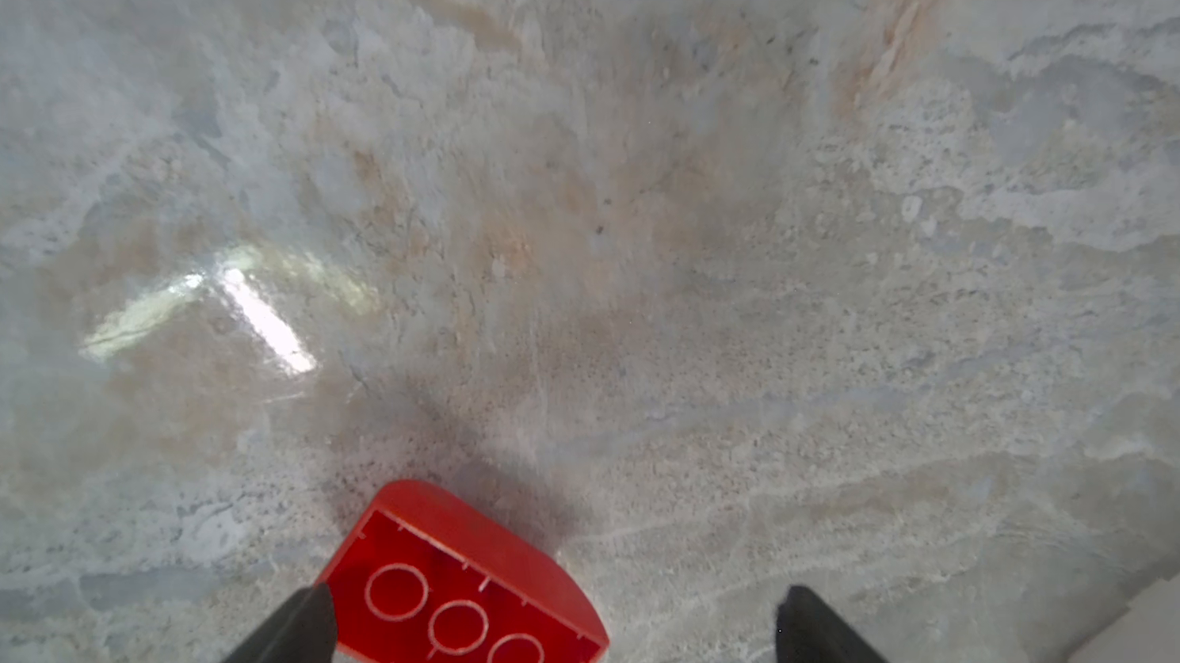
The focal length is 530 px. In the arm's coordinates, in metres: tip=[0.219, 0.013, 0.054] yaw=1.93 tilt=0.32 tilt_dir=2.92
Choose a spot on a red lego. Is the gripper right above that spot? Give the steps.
Red lego: pixel (457, 607)
Going straight down, the gripper lands at: (527, 479)
Error right in the picture ~ -0.018 m
Error up in the picture ~ -0.018 m
Picture right, in the arm's axes = (cos(yaw), sin(yaw)) = (cos(1.93), sin(1.93)) = (-0.352, 0.936)
Picture up, in the arm's axes = (-sin(yaw), cos(yaw)) = (-0.936, -0.352)
Move = error right * picture right + error up * picture up = -0.018 * (-0.352, 0.936) + (-0.018) * (-0.936, -0.352) = (0.023, -0.011) m
New position = tip + move = (0.219, 0.013) + (0.023, -0.011) = (0.242, 0.002) m
Distance to move = sqrt(0.023**2 + (-0.011)**2) = 0.025 m
Lined up (within 0.02 m)? 0.025 >= 0.02, so no
